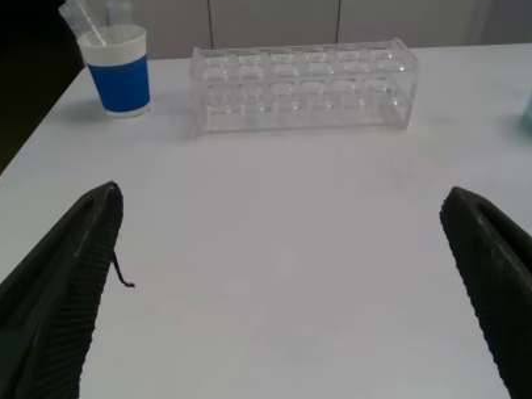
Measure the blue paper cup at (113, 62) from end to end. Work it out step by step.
Actual span ≈ 10.4 cm
Edge pixels: (111, 27), (117, 116)
Span in the image = √((117 - 111)² + (116 - 27)²) = 89 px
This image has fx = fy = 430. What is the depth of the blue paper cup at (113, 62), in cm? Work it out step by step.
Distance from the camera = focal length · actual span / span in the image = 430 · 10.4 / 89 = 50.2 cm
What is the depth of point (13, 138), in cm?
209.3
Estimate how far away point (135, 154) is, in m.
0.458
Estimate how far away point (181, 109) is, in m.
0.532
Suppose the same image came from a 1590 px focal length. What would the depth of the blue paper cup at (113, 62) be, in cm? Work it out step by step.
Distance from the camera = focal length · actual span / span in the image = 1590 · 10.4 / 89 = 185.8 cm
